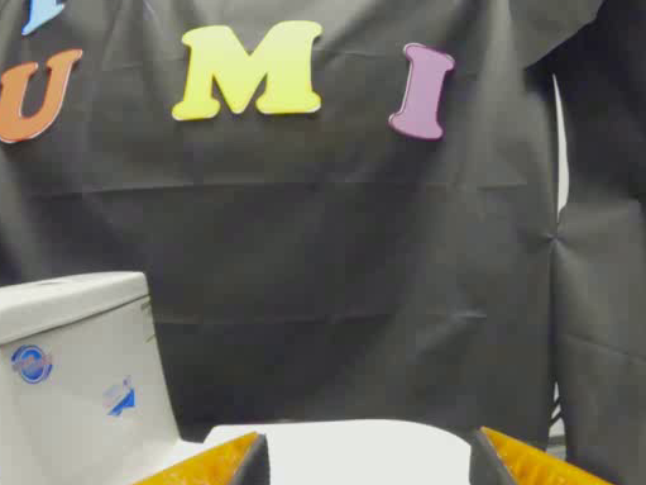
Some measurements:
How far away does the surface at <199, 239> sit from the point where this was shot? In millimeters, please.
994 millimeters

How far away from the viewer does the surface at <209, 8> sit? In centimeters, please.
94.7 centimeters

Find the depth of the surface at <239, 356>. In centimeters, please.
102.4 centimeters

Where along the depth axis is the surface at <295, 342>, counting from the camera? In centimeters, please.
103.1 centimeters

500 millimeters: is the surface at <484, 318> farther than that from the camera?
yes

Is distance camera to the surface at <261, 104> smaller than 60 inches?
yes

